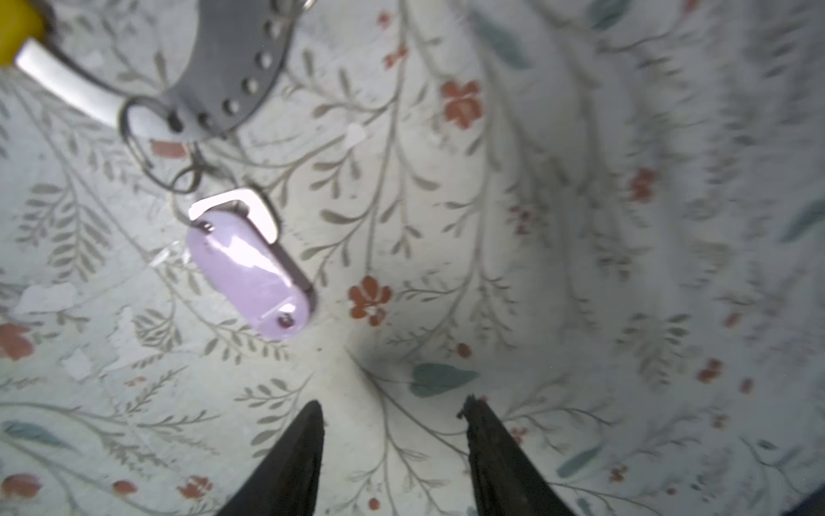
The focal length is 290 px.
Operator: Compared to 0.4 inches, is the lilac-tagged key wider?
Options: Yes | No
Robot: Yes
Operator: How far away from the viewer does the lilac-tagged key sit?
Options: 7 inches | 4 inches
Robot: 4 inches
